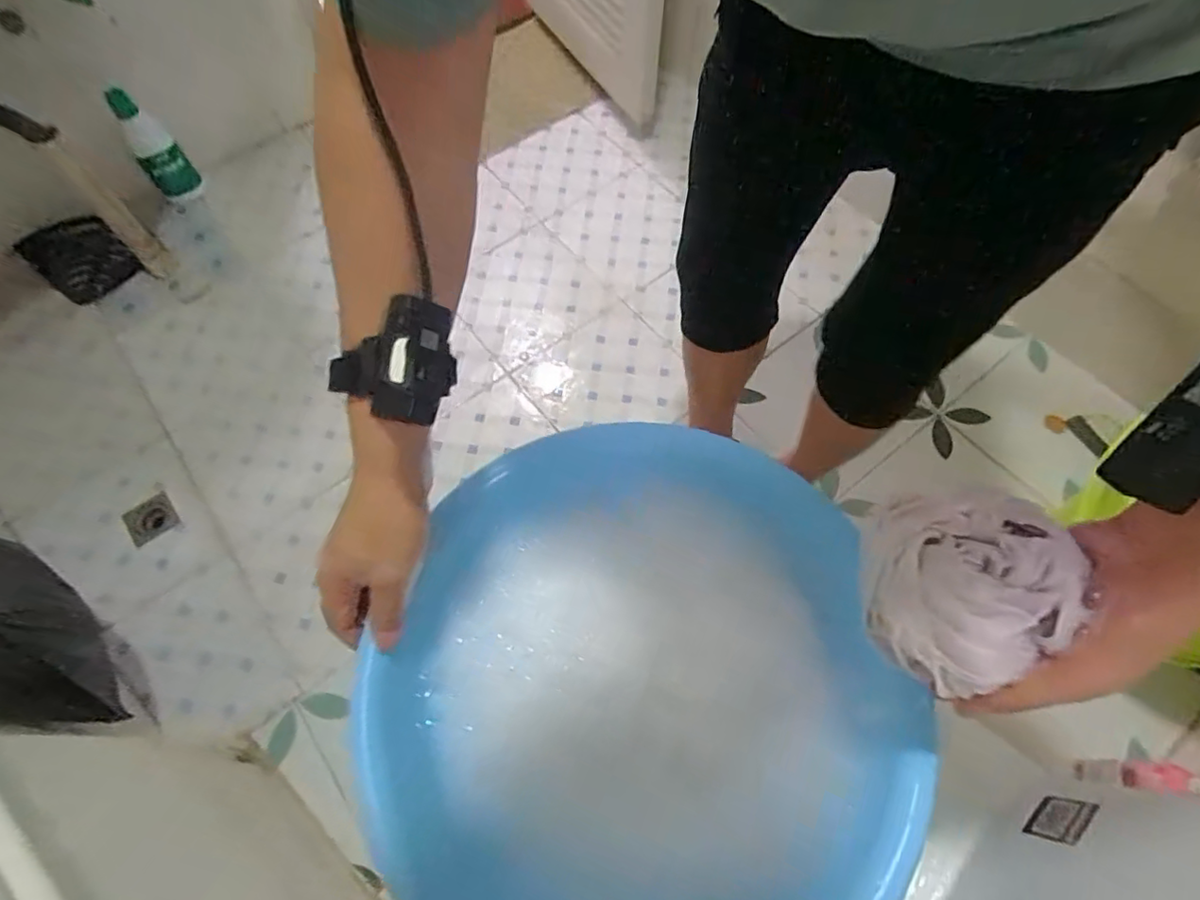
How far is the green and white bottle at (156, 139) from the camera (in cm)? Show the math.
Edge pixels: (109, 86), (193, 198)
Real span ≈ 30.0 cm
Span in the image = √((193 − 109)² + (198 − 86)²) = 140 px
Focal length ≈ 590 px
Depth = focal length × real span / span in the image = 590 × 30.0 / 140 = 126.4 cm
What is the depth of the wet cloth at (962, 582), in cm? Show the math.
Edge pixels: (863, 590), (1090, 590)
Real span ≈ 12.2 cm
Span in the image = 1090 − 863 = 227 px
Depth = focal length × real span / span in the image = 590 × 12.2 / 227 = 31.7 cm
